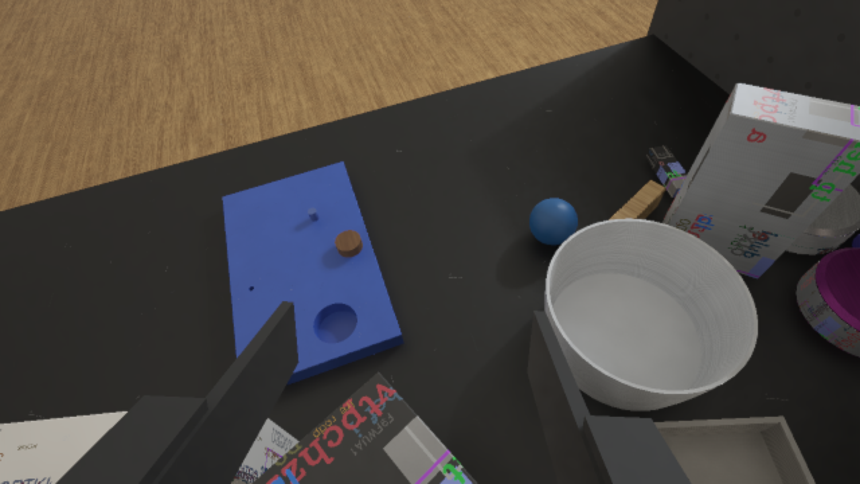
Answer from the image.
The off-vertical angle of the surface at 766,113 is 89 deg.
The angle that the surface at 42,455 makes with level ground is 0 deg.
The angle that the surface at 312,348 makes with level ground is 0 deg.
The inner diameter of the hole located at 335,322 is 37 millimeters.
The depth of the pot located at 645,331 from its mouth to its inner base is 63 millimeters.
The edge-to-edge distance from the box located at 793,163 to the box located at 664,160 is 29 millimeters.
